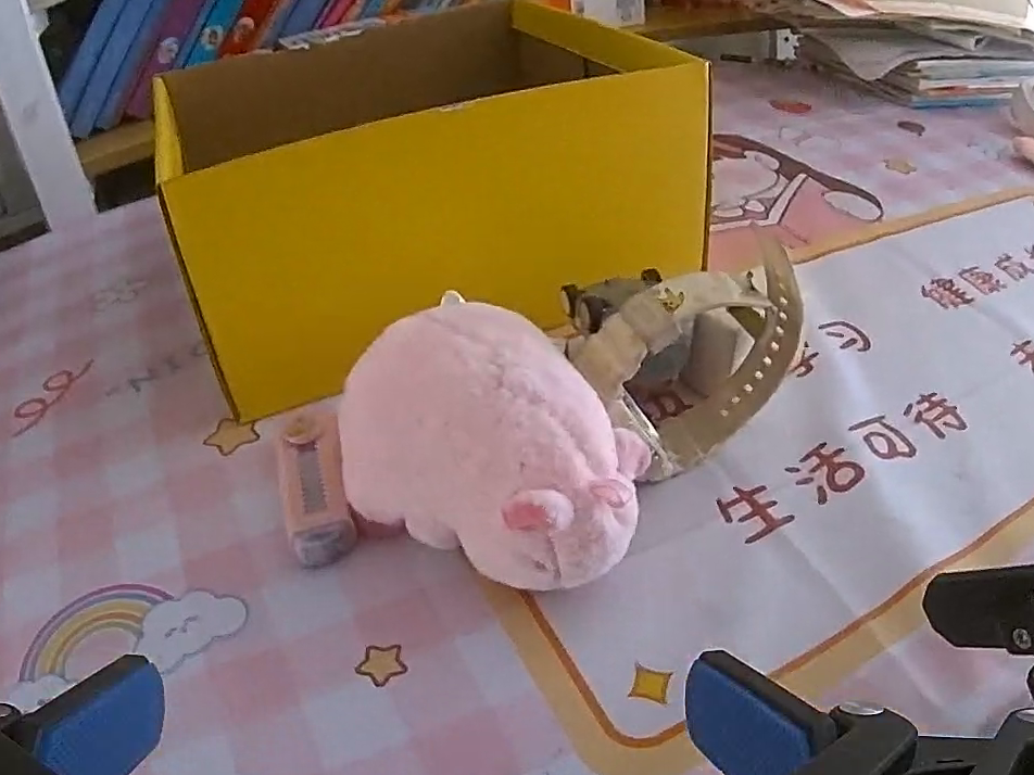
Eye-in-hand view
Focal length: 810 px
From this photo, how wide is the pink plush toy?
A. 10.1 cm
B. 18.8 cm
A.
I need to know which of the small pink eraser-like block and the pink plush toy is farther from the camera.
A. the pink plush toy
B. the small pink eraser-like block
B.
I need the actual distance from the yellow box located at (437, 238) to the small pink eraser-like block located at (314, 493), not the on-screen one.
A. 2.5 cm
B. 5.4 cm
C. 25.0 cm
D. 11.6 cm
D.
